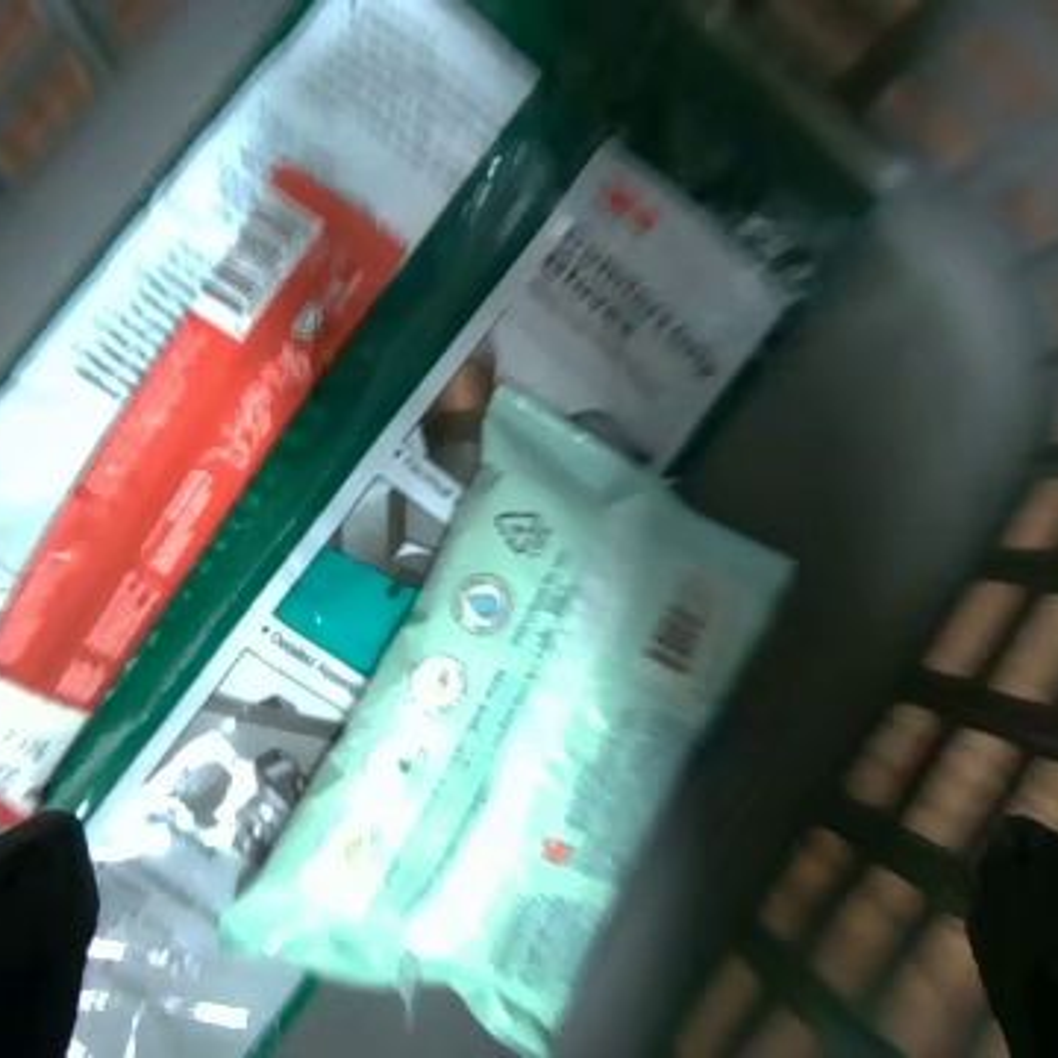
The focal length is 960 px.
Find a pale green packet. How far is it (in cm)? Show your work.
Pixel: (565, 656)
Opposite edges: (384, 985), (650, 474)
Apparent size = √((650 - 384)² + (985 - 474)²) = 576 px
Real size ≈ 13.3 cm
Depth = focal length · real size / apparent size = 960 · 13.3 / 576 = 22.2 cm
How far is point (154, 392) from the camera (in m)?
0.20
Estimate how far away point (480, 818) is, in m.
0.21
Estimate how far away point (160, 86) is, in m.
0.21
